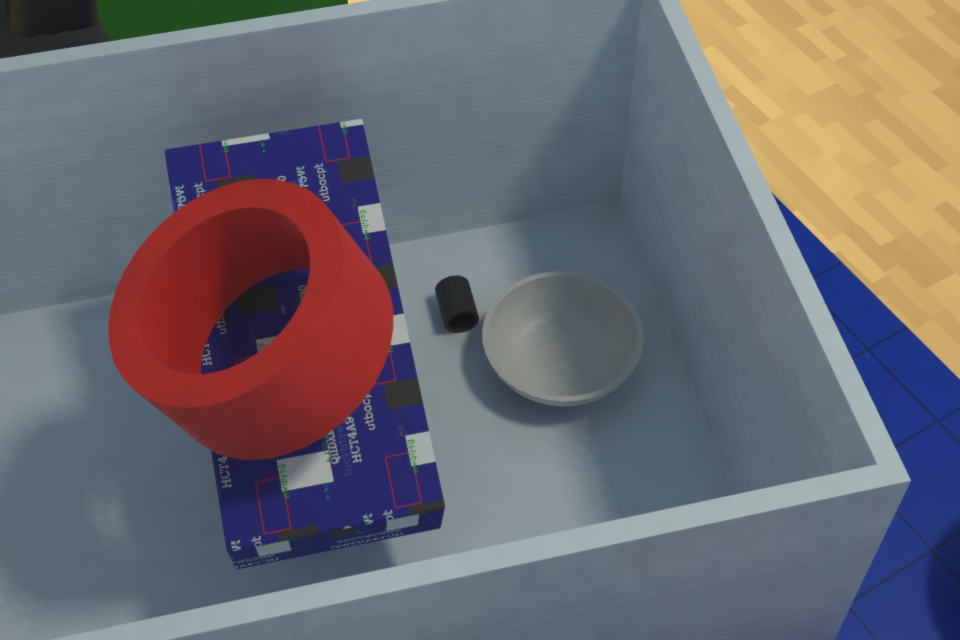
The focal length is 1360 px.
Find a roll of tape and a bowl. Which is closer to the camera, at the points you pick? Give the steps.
Roll of tape: pixel (209, 278), depth ≈ 57.7 cm
Bowl: pixel (562, 338), depth ≈ 72.1 cm
Depths: 57.7 < 72.1
Closer: roll of tape
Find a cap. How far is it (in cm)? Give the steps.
Position in the image: (456, 304)
Edge pixels: (448, 276), (464, 331)
Size in pixels = √((464 - 448)² + (331 - 276)²) = 57 px
Physical size ≈ 3.1 cm
Depth = focal length · physical size / size in pixels = 1360 · 3.1 / 57 = 74.0 cm
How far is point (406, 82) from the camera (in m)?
0.67
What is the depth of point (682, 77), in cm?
62.4
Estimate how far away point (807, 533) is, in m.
0.50
